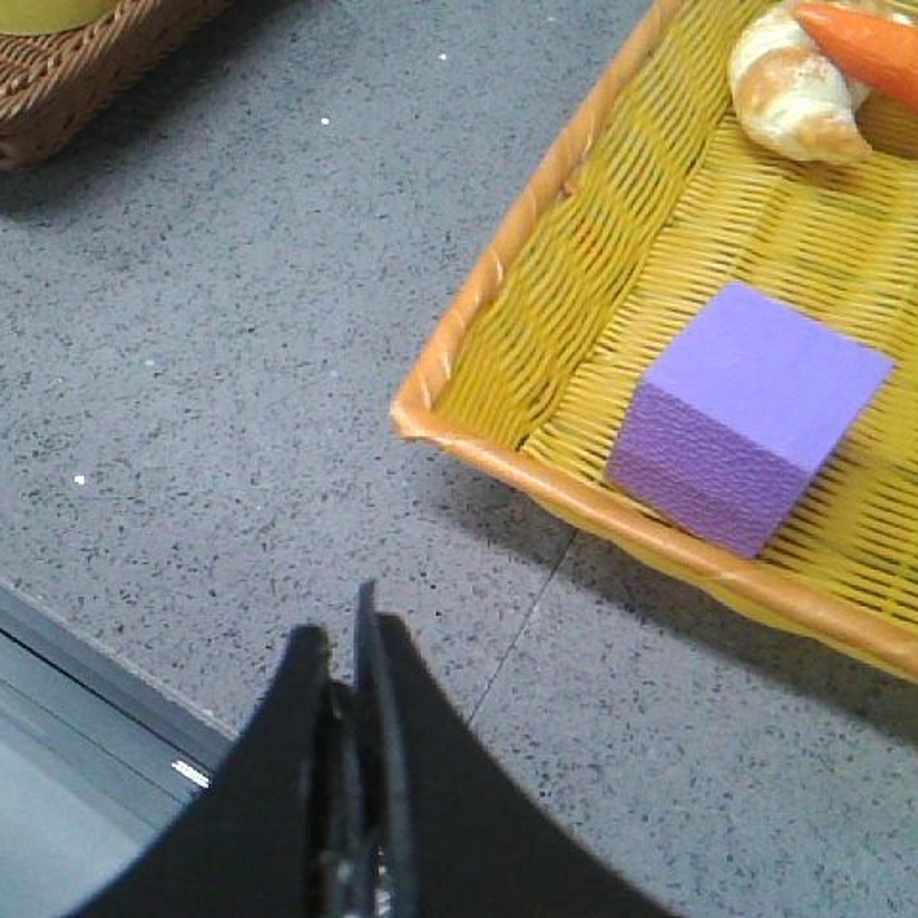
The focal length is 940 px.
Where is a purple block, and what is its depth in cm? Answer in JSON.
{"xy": [756, 391], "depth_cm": 30.3}
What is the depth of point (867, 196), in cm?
44.1
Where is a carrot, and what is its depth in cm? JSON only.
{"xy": [897, 58], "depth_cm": 40.6}
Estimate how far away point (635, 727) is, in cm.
31.4
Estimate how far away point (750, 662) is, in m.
0.33
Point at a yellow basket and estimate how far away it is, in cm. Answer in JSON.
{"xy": [651, 205], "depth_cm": 42.7}
